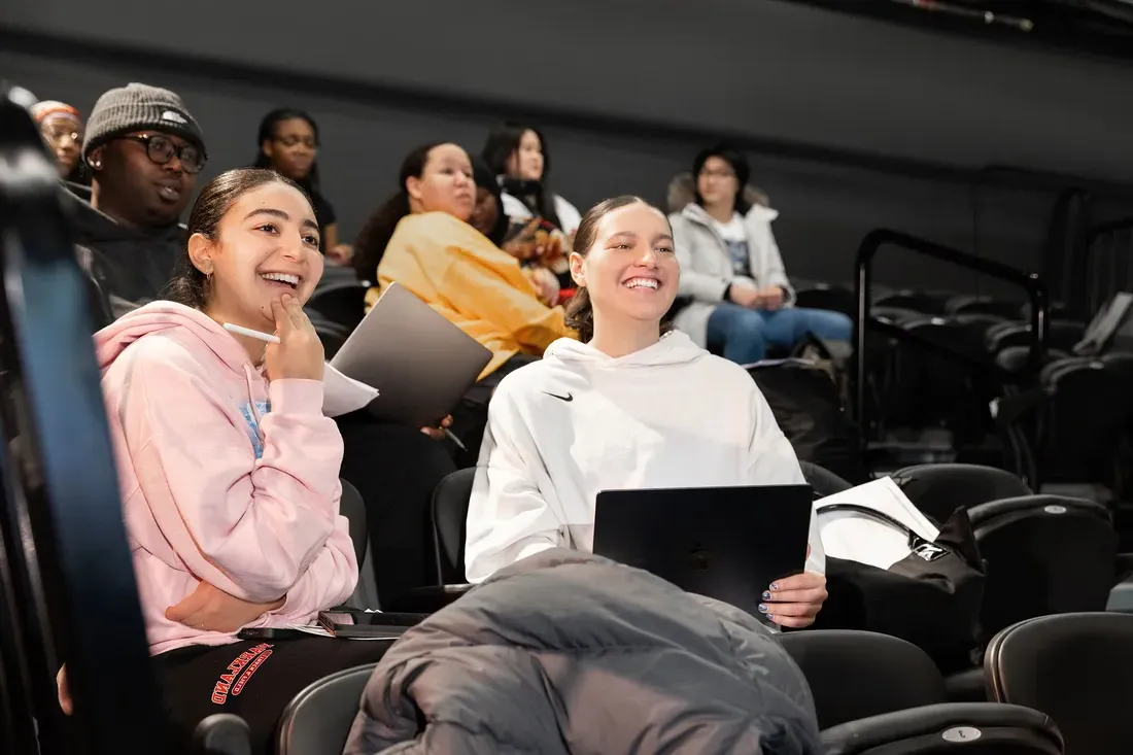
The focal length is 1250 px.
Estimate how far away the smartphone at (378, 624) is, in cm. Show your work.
Edge pixels: (319, 616), (423, 619)
Actual size across the line of sight ≈ 13.9 cm
Size in the image = √((423 - 319)² + (619 - 616)²) = 104 px
Distance = focal length · actual size / size in the image = 1250 · 13.9 / 104 = 167.1 cm
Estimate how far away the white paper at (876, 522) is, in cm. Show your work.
Edge pixels: (824, 554), (928, 518)
Actual size across the line of sight ≈ 19.8 cm
Size in the image = √((928 - 824)² + (554 - 518)²) = 110 px
Distance = focal length · actual size / size in the image = 1250 · 19.8 / 110 = 225.0 cm
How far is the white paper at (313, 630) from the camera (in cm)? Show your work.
Edge pixels: (292, 626), (335, 635)
Actual size across the line of sight ≈ 5.7 cm
Size in the image = √((335 - 292)² + (635 - 626)²) = 44 px
Distance = focal length · actual size / size in the image = 1250 · 5.7 / 44 = 161.9 cm
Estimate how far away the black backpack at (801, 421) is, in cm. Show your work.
Edge pixels: (782, 359), (853, 484)
Actual size across the line of sight ≈ 34.4 cm
Size in the image = √((853 - 782)² + (484 - 359)²) = 144 px
Distance = focal length · actual size / size in the image = 1250 · 34.4 / 144 = 298.6 cm
